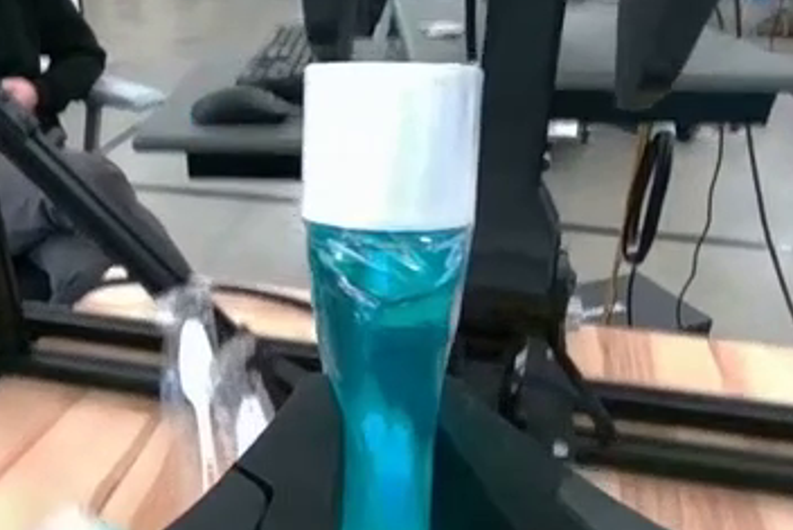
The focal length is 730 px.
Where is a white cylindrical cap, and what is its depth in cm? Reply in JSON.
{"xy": [393, 111], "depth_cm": 8.3}
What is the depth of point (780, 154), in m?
3.432
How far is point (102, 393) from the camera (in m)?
0.549
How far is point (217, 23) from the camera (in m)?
4.119
